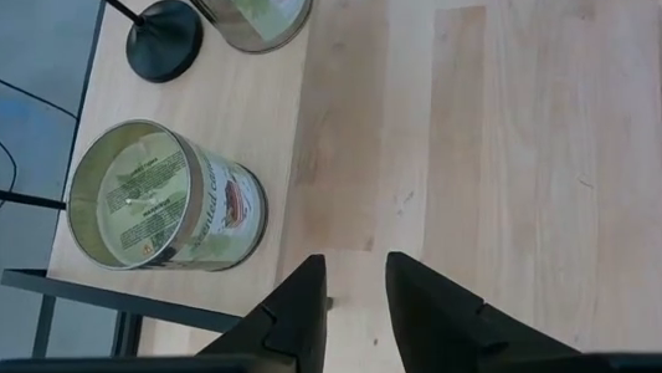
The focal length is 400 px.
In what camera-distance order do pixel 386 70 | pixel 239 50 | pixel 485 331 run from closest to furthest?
pixel 485 331
pixel 239 50
pixel 386 70

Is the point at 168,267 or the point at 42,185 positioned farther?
the point at 42,185

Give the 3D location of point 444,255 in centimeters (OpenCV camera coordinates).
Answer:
(10.4, 6.4, 37.3)

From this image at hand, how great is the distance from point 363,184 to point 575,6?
0.258 m

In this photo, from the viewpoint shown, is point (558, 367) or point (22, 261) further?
point (22, 261)

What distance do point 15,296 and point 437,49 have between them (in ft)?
6.299

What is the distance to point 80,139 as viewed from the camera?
0.325 metres

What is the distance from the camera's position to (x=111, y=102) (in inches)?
12.78

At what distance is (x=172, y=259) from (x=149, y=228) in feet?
0.089

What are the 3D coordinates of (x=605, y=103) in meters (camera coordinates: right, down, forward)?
(0.241, -0.073, 0.362)

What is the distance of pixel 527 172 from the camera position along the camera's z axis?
14.50 inches

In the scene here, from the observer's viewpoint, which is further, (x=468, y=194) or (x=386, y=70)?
(x=386, y=70)

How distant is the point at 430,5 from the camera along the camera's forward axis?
42.6 cm

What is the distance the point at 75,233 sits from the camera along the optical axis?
0.206m

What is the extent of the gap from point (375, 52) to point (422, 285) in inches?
15.18

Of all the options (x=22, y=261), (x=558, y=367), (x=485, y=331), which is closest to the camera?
(x=558, y=367)

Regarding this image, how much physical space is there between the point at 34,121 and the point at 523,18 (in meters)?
1.999

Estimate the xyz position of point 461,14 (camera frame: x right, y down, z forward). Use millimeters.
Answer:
(132, -174, 415)

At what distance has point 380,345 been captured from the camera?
0.371m

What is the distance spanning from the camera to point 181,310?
0.759 ft

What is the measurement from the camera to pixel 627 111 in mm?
356

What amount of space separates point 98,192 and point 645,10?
18.29 inches

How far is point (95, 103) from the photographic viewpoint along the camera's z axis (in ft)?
1.078
